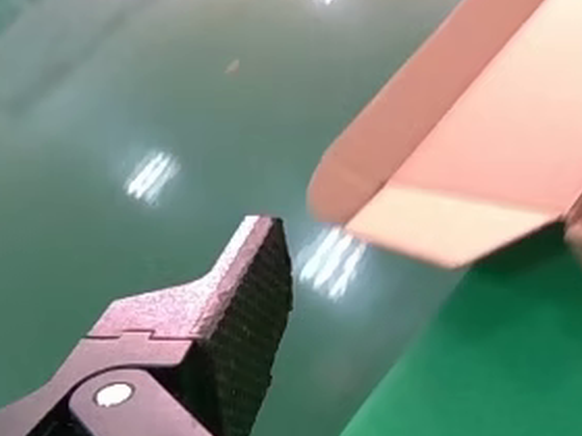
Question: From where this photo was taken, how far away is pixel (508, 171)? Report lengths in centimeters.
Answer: It's about 48 cm away.

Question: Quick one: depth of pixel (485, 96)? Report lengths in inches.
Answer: It's about 21 in away.

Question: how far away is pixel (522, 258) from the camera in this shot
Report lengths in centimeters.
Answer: Approximately 44 cm.

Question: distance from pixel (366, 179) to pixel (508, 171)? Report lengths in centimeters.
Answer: My estimate is 10 cm.

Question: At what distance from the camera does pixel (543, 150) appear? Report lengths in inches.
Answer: Roughly 19 in.

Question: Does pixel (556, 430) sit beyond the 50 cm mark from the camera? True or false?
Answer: False.

